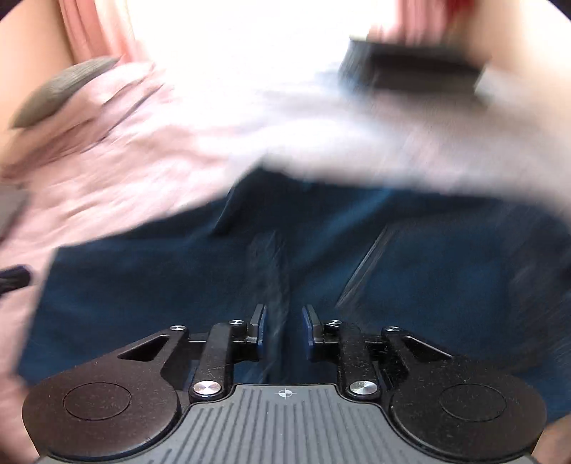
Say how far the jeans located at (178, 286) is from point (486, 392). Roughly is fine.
About 195 mm

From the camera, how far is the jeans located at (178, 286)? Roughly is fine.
About 190 mm

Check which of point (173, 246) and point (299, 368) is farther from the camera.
Point (173, 246)

